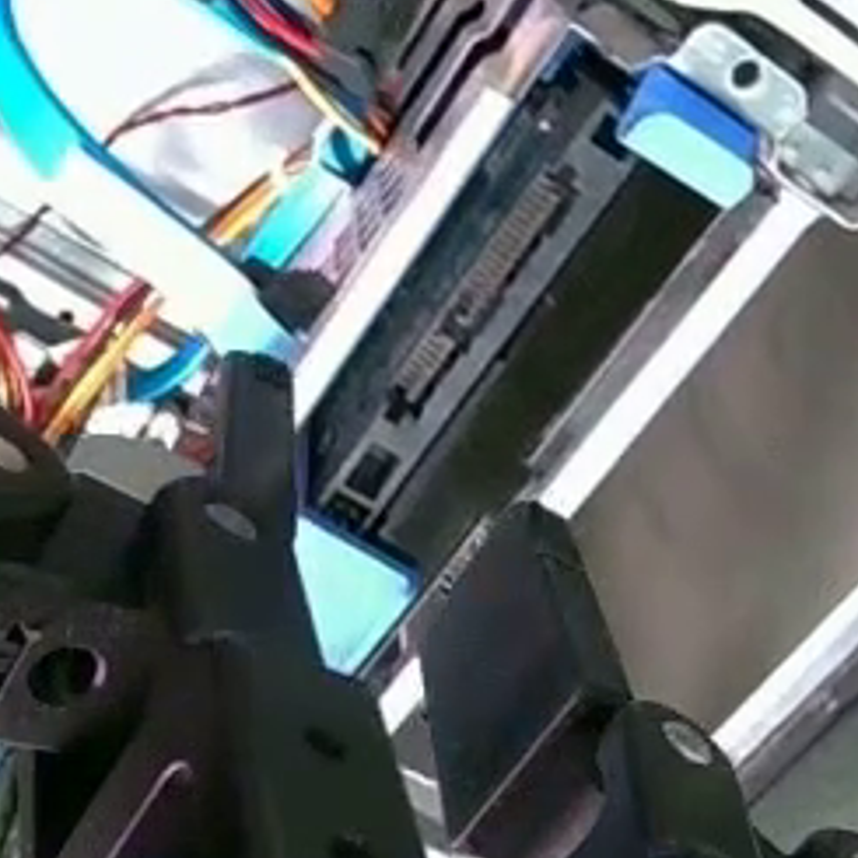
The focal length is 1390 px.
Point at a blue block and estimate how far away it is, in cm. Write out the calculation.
Pixel: (677, 127)
Edges: (634, 99), (753, 179)
Apparent size = √((753 − 634)² + (179 − 99)²) = 143 px
Real size ≈ 1.7 cm
Distance = focal length × real size / apparent size = 1390 × 1.7 / 143 = 16.5 cm
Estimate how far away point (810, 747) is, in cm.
19.6
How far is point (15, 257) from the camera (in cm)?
33.6
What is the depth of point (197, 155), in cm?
32.4
